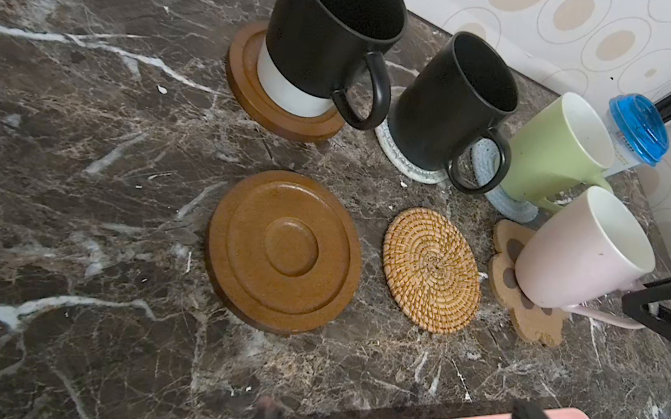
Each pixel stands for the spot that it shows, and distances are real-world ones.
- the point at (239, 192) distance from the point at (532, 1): 49cm.
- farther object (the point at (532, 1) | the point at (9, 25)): The point at (532, 1).
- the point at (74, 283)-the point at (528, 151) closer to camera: The point at (74, 283).
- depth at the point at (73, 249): 25cm.
